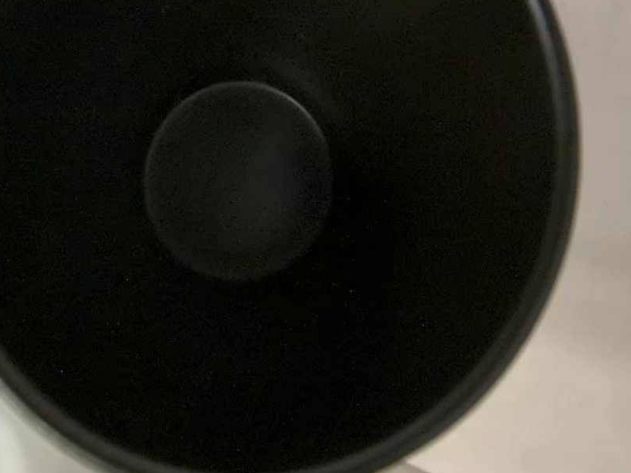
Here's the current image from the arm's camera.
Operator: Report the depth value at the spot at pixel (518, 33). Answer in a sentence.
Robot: The spot at pixel (518, 33) lies at roughly 3.0 inches from the camera.
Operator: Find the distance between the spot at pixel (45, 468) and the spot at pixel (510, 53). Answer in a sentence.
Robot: The 3D distance between the spot at pixel (45, 468) and the spot at pixel (510, 53) comes to 8.8 inches.
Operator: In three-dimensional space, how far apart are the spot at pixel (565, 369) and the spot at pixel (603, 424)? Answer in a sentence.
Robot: As the crow flies, the spot at pixel (565, 369) to the spot at pixel (603, 424) is 0.8 inches.
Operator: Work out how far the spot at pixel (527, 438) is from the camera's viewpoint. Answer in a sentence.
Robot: The estimated depth of the spot at pixel (527, 438) from the camera is 9.3 inches.
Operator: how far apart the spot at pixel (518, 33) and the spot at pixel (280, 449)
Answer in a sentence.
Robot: A string stretched from the spot at pixel (518, 33) to the spot at pixel (280, 449) would measure 2.5 inches.
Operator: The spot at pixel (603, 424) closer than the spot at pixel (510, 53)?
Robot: Nope
